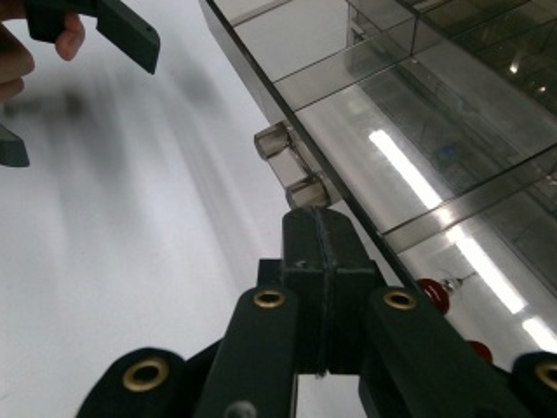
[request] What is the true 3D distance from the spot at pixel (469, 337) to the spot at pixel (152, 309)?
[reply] 14.4 centimeters
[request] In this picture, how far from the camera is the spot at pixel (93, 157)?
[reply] 24.7 centimeters
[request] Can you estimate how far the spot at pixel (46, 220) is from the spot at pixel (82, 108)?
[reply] 9.7 centimeters
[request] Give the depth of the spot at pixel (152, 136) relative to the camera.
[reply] 25.1 centimeters
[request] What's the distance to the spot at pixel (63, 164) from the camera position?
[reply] 24.7 centimeters
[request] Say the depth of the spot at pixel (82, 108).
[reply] 27.6 centimeters
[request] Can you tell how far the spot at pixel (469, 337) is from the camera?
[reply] 16.0 centimeters
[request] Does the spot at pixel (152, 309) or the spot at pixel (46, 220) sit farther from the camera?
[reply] the spot at pixel (46, 220)
